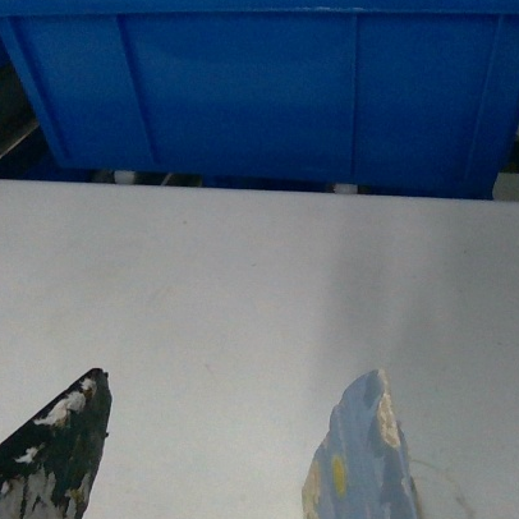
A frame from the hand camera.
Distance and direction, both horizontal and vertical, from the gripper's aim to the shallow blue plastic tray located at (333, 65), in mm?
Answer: 31 mm right and 7 mm up should do it.
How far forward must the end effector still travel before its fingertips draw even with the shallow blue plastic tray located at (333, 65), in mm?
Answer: About 325 mm.
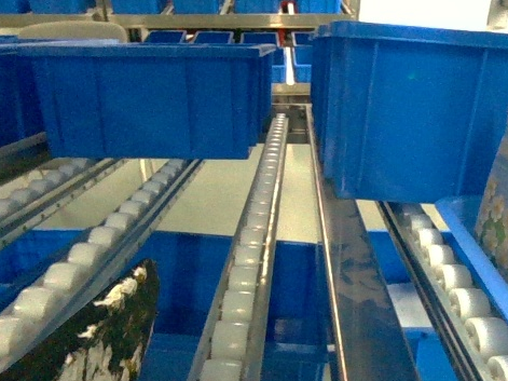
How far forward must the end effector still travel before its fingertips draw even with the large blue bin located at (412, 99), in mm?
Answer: About 305 mm.
